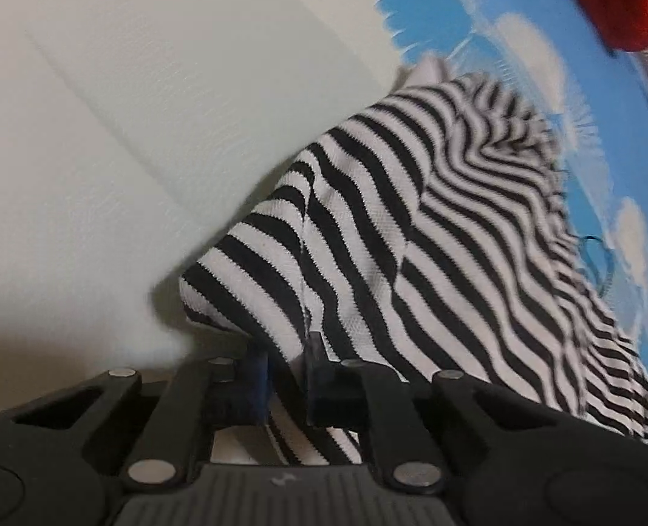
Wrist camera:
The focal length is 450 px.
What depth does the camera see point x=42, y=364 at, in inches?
6.2 inches
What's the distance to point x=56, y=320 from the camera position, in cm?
16.3 centimeters
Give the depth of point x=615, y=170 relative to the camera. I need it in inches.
22.6 inches
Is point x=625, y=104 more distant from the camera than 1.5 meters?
no
